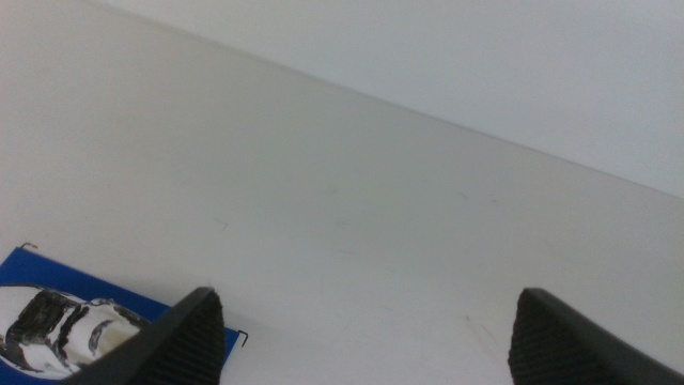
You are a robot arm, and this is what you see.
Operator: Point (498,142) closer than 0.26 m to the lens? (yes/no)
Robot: no
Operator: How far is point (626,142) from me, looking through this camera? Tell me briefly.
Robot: 0.488 m.
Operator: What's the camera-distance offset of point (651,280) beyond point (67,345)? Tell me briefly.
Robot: Approximately 0.144 m.
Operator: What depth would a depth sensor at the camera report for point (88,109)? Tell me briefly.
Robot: Around 0.516 m.
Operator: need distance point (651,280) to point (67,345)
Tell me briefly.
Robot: Roughly 0.471 m.
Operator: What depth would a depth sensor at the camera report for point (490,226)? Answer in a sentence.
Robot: It's about 0.461 m away.
